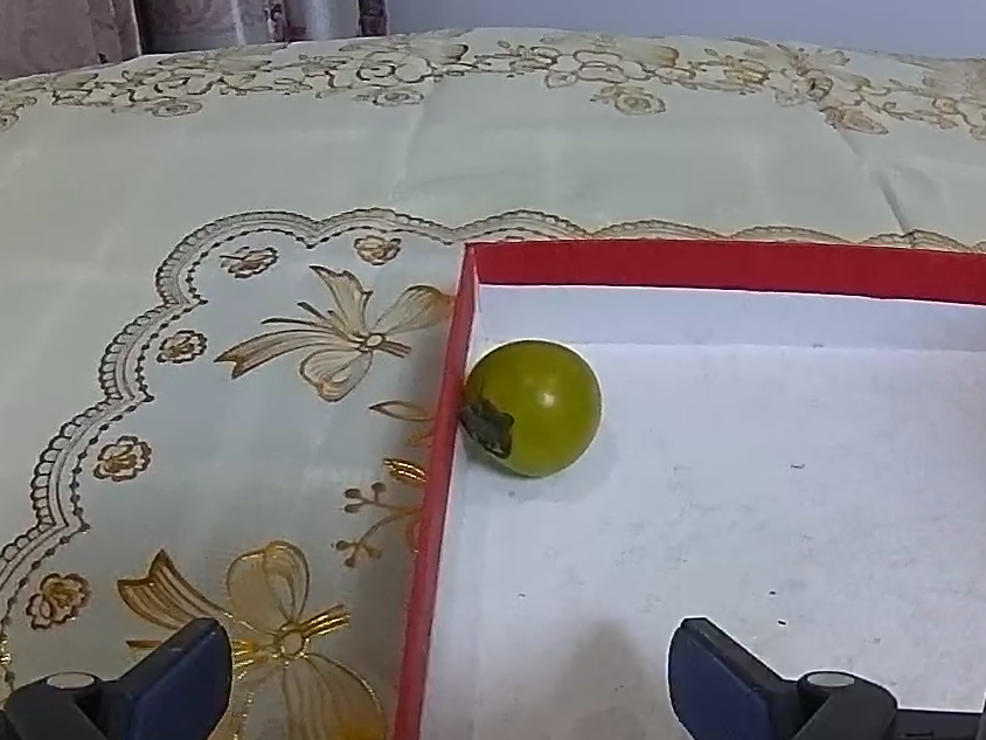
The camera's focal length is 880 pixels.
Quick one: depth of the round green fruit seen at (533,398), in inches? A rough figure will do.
Around 8 in

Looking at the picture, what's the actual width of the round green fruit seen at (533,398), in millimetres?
Around 35 mm

